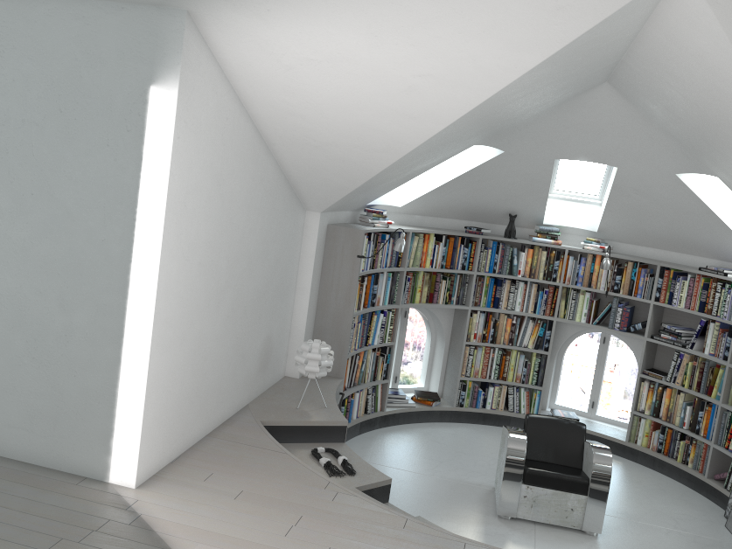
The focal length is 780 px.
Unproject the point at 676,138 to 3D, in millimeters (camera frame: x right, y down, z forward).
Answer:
(2470, -1083, 6141)

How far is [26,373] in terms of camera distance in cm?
441

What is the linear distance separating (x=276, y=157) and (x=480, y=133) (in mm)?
1566

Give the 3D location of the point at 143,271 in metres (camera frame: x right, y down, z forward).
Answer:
(-1.20, -0.02, 4.18)

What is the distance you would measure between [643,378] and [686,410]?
22.3 inches

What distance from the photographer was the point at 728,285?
7244 millimetres

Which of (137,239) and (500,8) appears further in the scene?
(137,239)

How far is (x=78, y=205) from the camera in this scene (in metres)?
4.22

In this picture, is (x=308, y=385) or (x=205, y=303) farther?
(x=308, y=385)

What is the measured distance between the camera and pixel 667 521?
665cm

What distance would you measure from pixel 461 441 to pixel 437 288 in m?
1.57

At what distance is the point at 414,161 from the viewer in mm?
5809

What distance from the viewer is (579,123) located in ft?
22.2

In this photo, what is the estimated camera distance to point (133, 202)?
4147 millimetres

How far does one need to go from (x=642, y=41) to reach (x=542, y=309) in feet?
14.3

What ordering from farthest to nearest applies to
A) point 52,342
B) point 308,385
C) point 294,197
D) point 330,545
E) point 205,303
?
point 308,385 > point 294,197 > point 205,303 > point 52,342 > point 330,545

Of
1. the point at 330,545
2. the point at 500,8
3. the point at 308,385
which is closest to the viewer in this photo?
the point at 500,8

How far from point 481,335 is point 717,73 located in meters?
4.87

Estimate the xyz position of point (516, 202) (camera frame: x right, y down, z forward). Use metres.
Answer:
(1.57, -0.75, 8.06)

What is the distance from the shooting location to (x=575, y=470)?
6371mm

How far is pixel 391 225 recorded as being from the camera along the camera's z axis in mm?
7727

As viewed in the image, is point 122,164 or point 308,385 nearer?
point 122,164

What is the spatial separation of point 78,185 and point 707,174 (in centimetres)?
490
